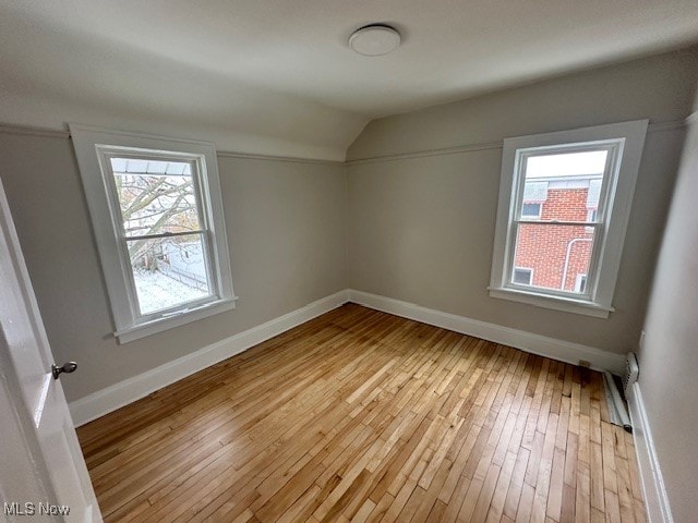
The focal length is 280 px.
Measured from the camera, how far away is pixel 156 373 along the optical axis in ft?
7.65

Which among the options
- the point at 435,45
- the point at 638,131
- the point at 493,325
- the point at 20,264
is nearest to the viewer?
the point at 20,264

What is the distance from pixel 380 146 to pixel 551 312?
2518 mm

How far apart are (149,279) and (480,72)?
306 centimetres

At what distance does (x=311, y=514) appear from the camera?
1.39 meters

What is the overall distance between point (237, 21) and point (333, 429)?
244 cm

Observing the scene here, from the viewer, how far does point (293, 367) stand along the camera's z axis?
2602 millimetres

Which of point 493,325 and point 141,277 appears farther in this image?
point 493,325

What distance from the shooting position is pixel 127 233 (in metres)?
2.12

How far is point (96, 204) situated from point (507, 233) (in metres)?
3.35

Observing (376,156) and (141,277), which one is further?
(376,156)

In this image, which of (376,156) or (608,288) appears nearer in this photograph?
(608,288)

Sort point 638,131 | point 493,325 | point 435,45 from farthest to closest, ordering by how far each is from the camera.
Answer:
1. point 493,325
2. point 638,131
3. point 435,45

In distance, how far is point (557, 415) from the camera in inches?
78.0

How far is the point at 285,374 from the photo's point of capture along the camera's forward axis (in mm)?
2504

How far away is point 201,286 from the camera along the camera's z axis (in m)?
2.65

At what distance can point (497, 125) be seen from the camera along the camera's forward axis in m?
2.59

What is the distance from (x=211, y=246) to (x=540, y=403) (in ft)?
9.89

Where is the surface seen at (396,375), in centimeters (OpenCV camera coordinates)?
(41, 100, 246)

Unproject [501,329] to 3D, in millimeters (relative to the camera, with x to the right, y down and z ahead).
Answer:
(1571, 704, 2902)

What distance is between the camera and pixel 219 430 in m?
1.92

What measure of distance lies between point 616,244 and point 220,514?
3.18m

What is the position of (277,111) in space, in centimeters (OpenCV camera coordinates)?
(-66, -138, 258)
